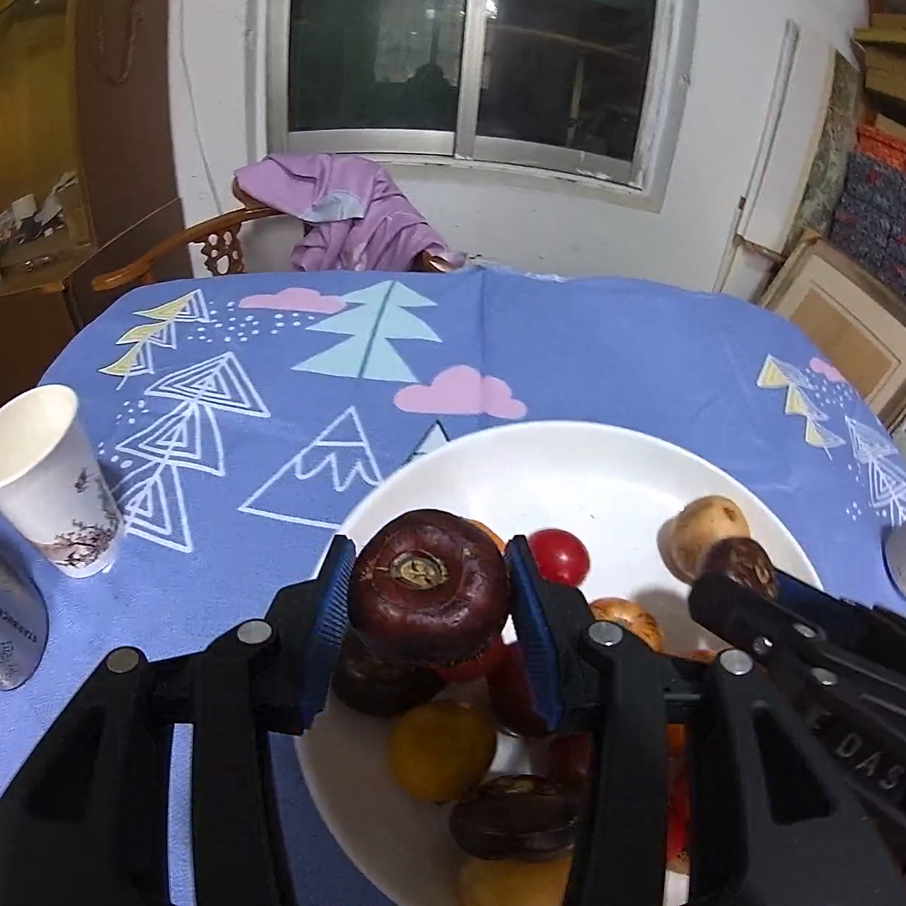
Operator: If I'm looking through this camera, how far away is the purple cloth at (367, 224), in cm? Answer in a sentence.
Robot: From where the picture was taken, the purple cloth at (367, 224) is about 81.3 cm away.
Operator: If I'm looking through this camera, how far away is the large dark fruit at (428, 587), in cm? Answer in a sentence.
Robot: From where the picture was taken, the large dark fruit at (428, 587) is about 10.3 cm away.
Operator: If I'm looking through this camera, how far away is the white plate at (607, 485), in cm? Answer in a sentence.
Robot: From where the picture was taken, the white plate at (607, 485) is about 23.2 cm away.
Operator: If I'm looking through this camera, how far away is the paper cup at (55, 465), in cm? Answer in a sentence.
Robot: From where the picture was taken, the paper cup at (55, 465) is about 14.3 cm away.
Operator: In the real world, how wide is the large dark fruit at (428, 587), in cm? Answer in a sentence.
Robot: The large dark fruit at (428, 587) is approximately 3.9 cm in width.
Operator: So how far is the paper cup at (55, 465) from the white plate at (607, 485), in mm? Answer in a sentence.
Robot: In the real scene, the paper cup at (55, 465) and the white plate at (607, 485) are separated by 273 mm, point to point.
